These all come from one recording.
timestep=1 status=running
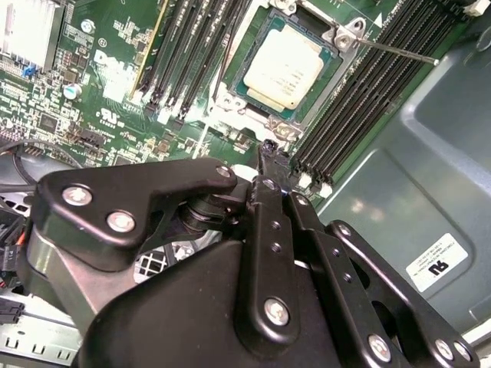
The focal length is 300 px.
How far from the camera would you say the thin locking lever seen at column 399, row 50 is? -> The camera is 15.3 cm from the thin locking lever seen at column 399, row 50.
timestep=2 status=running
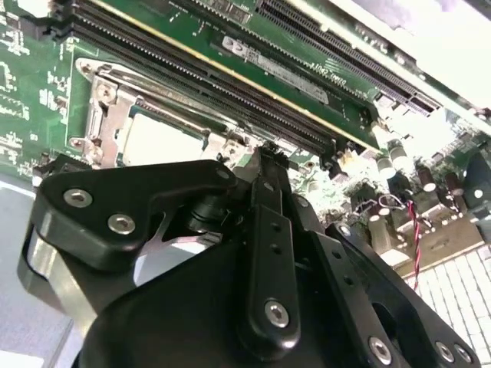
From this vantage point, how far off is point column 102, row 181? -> It's about 7.9 cm away.
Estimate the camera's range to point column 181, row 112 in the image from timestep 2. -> It's roughly 15.6 cm from the lens.
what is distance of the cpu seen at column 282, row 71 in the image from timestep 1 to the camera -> Its depth is about 19.8 cm.
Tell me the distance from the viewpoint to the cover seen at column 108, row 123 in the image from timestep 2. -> I'd estimate 15.9 cm.
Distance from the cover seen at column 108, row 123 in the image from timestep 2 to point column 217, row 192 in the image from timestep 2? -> 9.2 cm or so.
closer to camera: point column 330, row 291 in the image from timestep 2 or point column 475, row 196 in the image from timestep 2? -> I'd say point column 330, row 291 in the image from timestep 2.
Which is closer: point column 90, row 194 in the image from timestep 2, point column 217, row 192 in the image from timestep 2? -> Point column 90, row 194 in the image from timestep 2 is closest.
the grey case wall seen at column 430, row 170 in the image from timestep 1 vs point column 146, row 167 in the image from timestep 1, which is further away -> The grey case wall seen at column 430, row 170 in the image from timestep 1, I'd say.
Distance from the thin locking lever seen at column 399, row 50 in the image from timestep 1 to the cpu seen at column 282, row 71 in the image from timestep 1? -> About 7.1 cm apart.
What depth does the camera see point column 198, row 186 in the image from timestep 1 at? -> Around 10.0 cm.
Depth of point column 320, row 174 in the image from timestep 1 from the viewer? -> Point column 320, row 174 in the image from timestep 1 sits about 24.2 cm away.
